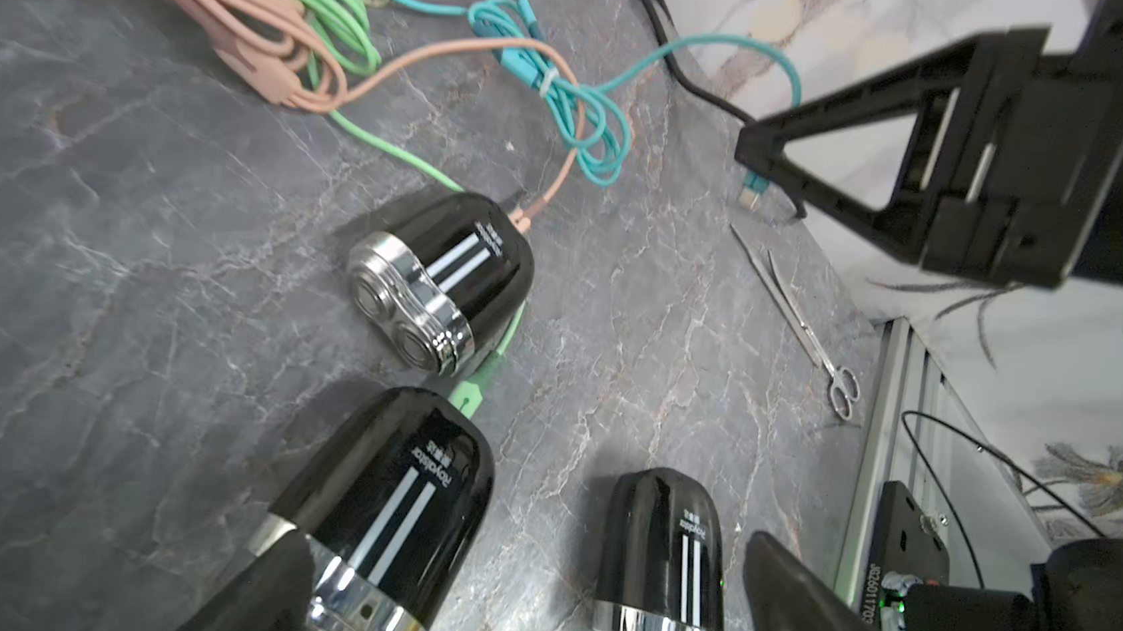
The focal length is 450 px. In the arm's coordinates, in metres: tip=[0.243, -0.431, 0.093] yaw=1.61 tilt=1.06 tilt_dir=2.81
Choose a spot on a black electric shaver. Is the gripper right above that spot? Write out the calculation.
Black electric shaver: pixel (388, 496)
Where the gripper would land: (449, 556)
Gap right in the image ~ -0.020 m
Gap up in the image ~ 0.015 m
Image right, in the arm's axes = (cos(yaw), sin(yaw)) = (cos(1.61), sin(1.61)) = (-0.039, 0.999)
Image up, in the arm's axes = (-sin(yaw), cos(yaw)) = (-0.999, -0.039)
Move = gap right * image right + gap up * image up = -0.020 * (-0.039, 0.999) + 0.015 * (-0.999, -0.039) = (-0.014, -0.021) m
Target = tip + move = (0.243, -0.431) + (-0.014, -0.021) = (0.229, -0.452) m
Length of the move = sqrt((-0.014)**2 + (-0.021)**2) = 0.025 m
Lined up (within 0.02 m)? 0.025 >= 0.02, so no
